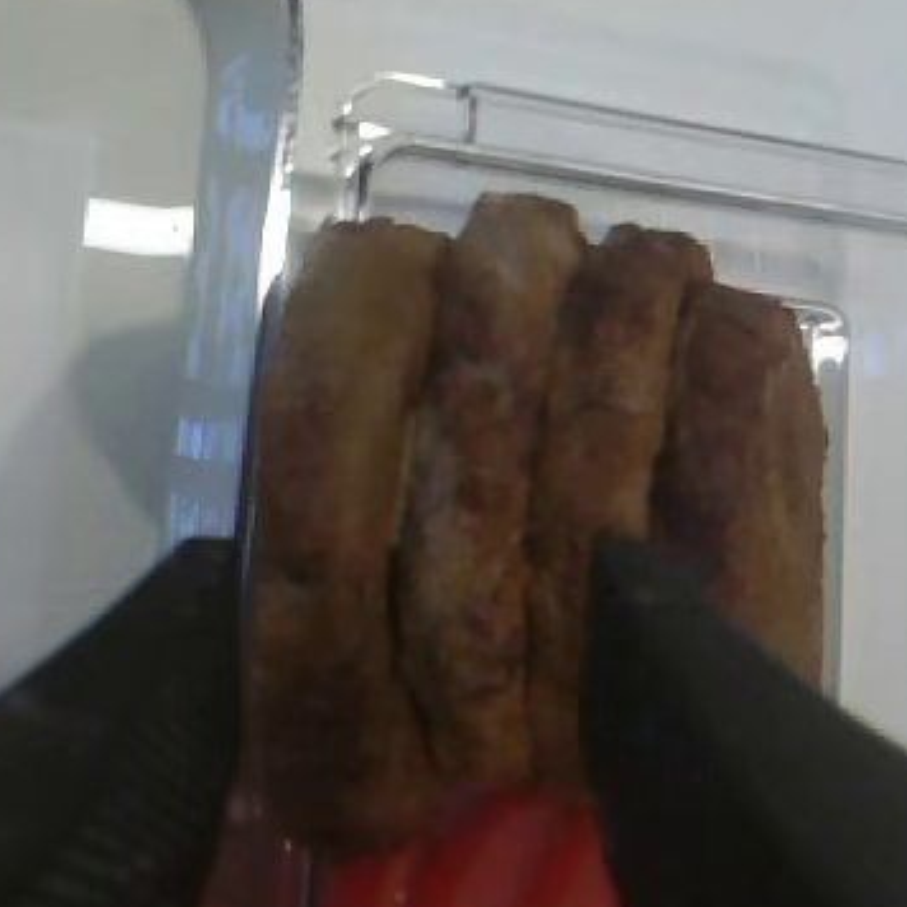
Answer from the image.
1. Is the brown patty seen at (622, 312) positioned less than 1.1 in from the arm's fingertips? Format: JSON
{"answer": false}
